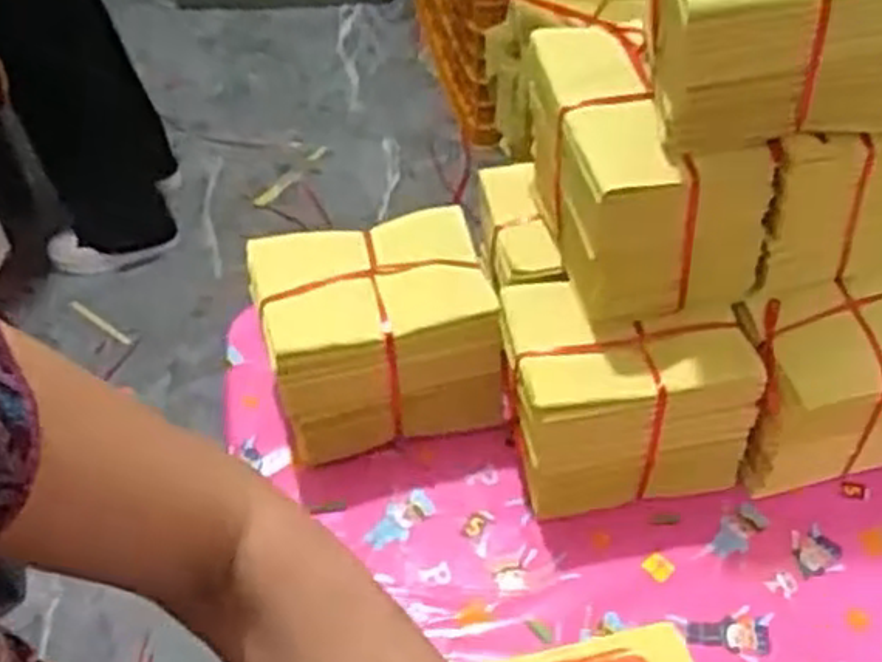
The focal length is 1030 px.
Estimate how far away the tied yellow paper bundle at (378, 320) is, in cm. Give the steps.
Edge pixels: (267, 355), (500, 305)
Real size ≈ 18.4 cm
Size in pixels = sqrt((500 - 267)^2 + (355 - 305)^2) = 238 px
Depth = focal length * real size / size in pixels = 1030 * 18.4 / 238 = 79.6 cm
